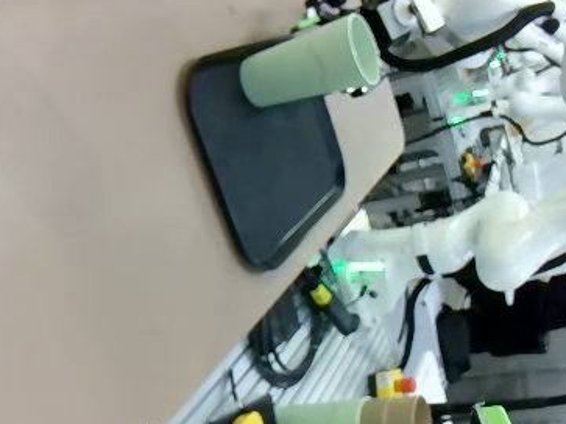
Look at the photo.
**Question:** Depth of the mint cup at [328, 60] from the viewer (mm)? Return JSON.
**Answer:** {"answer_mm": 628}

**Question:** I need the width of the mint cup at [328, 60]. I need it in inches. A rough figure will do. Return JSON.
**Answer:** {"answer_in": 3}

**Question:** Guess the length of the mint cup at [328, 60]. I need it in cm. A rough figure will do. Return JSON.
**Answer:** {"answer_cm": 17}

